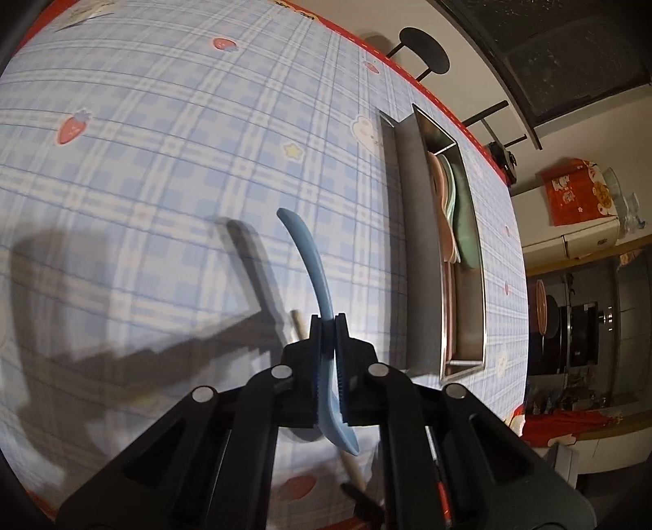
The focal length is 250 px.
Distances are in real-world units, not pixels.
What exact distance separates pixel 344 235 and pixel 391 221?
0.061 meters

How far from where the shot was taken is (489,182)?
456 mm

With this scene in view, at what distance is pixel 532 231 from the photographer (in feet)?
4.435

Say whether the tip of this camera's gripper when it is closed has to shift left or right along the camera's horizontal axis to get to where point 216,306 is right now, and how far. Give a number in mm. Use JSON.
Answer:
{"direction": "left", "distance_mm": 60}

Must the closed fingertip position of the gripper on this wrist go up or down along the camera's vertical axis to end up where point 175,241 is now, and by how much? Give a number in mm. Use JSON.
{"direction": "up", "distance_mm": 46}

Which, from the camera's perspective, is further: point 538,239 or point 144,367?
point 538,239

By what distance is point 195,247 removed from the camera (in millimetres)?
126

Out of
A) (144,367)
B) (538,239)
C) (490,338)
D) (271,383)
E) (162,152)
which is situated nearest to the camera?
(271,383)

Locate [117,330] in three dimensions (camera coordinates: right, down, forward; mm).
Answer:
(-107, 35, 92)

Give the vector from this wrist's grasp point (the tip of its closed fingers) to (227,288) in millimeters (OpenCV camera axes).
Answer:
(-55, -20, 2)

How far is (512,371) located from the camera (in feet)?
1.200

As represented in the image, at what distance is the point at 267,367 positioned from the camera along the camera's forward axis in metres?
0.135

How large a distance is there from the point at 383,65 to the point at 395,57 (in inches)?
33.44

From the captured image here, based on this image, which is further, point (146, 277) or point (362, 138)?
point (362, 138)

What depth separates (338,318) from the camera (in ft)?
0.382

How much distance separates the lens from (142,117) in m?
0.114

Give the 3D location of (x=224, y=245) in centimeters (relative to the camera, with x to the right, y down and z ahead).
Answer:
(-5.8, -1.0, 13.6)

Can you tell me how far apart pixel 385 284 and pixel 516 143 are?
69.77 inches

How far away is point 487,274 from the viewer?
33.6 centimetres

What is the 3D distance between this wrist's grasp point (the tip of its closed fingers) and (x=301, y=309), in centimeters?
2.9

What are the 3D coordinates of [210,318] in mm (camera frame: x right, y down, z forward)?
(-63, 31, 123)

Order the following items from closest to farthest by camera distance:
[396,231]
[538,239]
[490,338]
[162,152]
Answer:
[162,152]
[396,231]
[490,338]
[538,239]

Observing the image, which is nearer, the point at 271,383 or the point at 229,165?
the point at 271,383

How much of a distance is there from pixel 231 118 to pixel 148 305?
0.453ft

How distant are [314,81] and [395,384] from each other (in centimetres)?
26.5

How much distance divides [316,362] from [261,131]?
0.528ft

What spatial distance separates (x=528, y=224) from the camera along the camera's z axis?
1.382m
